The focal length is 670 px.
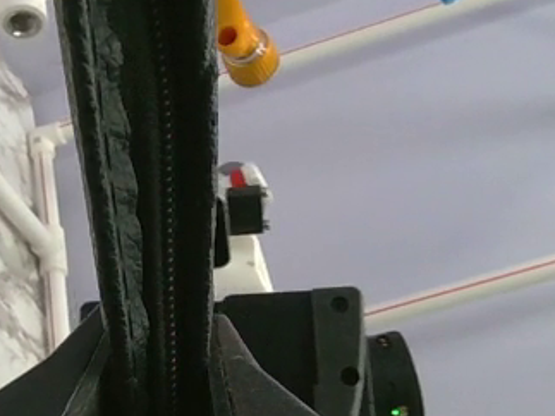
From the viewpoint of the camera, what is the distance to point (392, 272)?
0.882m

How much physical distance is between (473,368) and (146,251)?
0.807 meters

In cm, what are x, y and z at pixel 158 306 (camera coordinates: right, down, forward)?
(-1.7, 1.4, 9.5)

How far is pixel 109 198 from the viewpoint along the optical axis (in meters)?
0.087

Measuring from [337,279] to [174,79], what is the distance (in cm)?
81.4

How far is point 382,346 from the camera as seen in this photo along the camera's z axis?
1.209ft

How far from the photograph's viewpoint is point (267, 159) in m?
0.947

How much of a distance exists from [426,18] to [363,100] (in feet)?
0.431

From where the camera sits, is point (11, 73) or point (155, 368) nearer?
point (155, 368)

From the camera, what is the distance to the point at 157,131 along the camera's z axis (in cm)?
8.5

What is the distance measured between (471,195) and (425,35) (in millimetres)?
242

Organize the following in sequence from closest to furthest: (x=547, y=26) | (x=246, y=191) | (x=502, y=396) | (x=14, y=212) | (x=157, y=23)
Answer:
(x=157, y=23) < (x=246, y=191) < (x=14, y=212) < (x=502, y=396) < (x=547, y=26)

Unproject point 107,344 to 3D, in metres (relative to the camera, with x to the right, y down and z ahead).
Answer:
(-0.029, 0.023, 0.111)

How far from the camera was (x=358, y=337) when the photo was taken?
0.906 ft

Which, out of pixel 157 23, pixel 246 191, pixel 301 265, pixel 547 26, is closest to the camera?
pixel 157 23

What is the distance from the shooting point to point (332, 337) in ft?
0.903

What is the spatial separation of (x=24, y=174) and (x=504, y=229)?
617mm

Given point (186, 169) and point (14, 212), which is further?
point (14, 212)

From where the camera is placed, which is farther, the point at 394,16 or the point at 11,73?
the point at 394,16

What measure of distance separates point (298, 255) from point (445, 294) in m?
0.238

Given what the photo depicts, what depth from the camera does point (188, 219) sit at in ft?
0.297

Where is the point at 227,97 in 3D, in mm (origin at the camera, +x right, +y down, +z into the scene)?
(-74, -160, 983)

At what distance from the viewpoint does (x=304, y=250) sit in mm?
900
